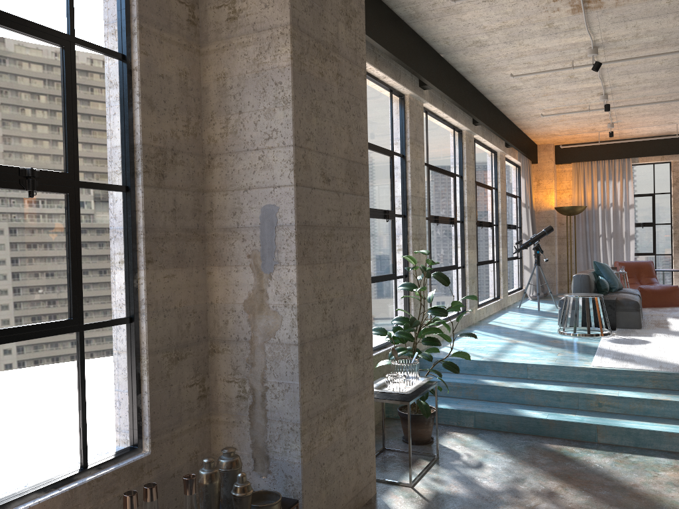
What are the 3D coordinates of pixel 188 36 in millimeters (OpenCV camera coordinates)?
(-796, -1153, 3102)

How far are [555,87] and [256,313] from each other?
6403 mm

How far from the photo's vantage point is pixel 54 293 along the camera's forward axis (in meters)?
2.45

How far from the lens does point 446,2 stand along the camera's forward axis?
5031 mm

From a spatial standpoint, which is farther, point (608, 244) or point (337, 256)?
point (608, 244)

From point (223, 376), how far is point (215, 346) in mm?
170

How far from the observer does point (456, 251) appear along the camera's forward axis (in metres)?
7.83

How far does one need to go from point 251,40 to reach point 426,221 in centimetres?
407

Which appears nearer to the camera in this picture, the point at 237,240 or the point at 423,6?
the point at 237,240

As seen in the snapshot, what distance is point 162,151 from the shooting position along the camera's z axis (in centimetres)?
292

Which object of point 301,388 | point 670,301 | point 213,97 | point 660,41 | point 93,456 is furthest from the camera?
point 670,301

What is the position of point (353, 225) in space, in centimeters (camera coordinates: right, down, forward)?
(9, -18, 354)

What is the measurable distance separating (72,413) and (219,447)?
0.91m

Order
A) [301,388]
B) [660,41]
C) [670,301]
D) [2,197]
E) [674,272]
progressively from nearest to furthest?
[2,197]
[301,388]
[660,41]
[670,301]
[674,272]

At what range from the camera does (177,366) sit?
9.80 feet

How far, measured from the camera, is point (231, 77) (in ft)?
10.2

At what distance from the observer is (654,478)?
389cm

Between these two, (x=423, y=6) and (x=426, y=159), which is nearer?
(x=423, y=6)

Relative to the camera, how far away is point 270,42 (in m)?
2.99

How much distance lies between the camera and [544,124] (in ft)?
34.0

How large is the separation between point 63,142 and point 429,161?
4.97m

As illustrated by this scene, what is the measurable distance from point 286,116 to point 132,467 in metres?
1.83

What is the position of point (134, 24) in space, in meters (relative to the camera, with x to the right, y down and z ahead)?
(-0.97, -1.09, 2.79)
